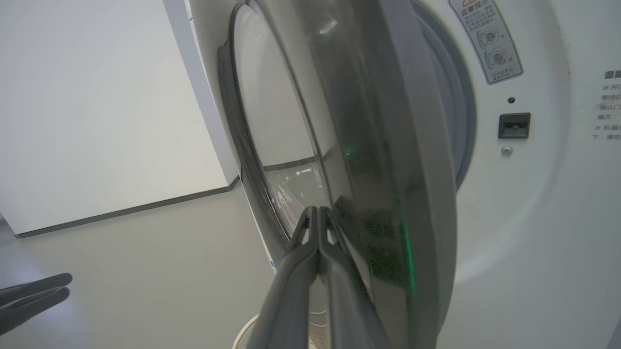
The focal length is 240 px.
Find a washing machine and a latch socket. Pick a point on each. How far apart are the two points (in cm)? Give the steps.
Washing machine: at (534, 208), depth ≈ 19.0 cm
Latch socket: at (514, 125), depth ≈ 18.5 cm
Gap across the image ≈ 7.1 cm
Depth gap = 19.0 - 18.5 = 0.5 cm
Straight-line distance = √(gap across the image² + depth gap²) = √(7.1² + 0.5²) = 7.1 cm
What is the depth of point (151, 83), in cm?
131.2
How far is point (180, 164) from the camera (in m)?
1.471
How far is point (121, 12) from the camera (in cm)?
116.6
